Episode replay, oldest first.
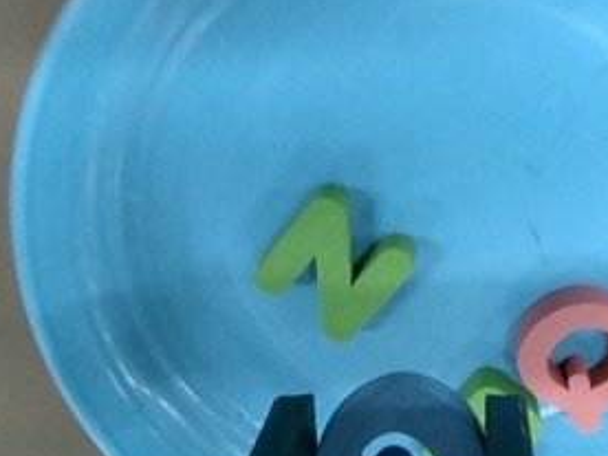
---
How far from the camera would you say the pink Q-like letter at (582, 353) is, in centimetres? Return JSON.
{"result_cm": 21.2}

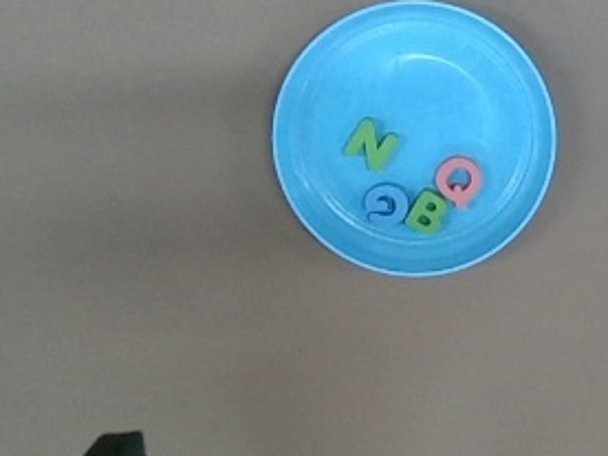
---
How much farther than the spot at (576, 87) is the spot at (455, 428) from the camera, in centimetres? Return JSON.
{"result_cm": 10.2}

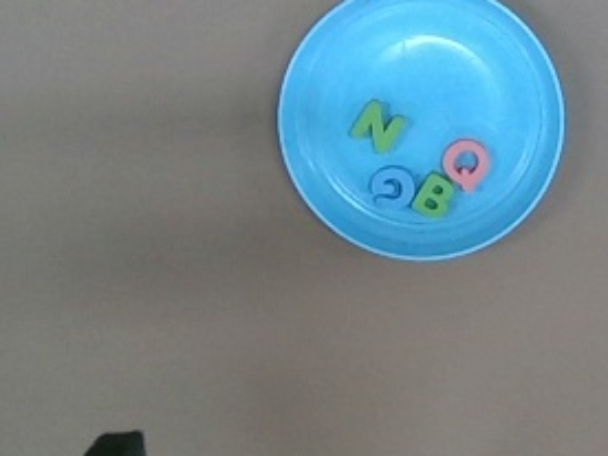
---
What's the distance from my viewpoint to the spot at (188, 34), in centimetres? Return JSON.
{"result_cm": 61.7}

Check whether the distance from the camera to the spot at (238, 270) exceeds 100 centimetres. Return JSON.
{"result": false}

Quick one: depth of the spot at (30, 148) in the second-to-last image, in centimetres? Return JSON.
{"result_cm": 66.4}

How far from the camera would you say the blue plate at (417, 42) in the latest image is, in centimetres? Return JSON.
{"result_cm": 58.6}

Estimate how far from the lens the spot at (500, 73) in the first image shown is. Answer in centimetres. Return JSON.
{"result_cm": 18.7}

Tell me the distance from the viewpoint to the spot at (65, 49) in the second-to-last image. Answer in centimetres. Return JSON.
{"result_cm": 63.6}

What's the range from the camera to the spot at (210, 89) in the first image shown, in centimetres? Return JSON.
{"result_cm": 19.9}

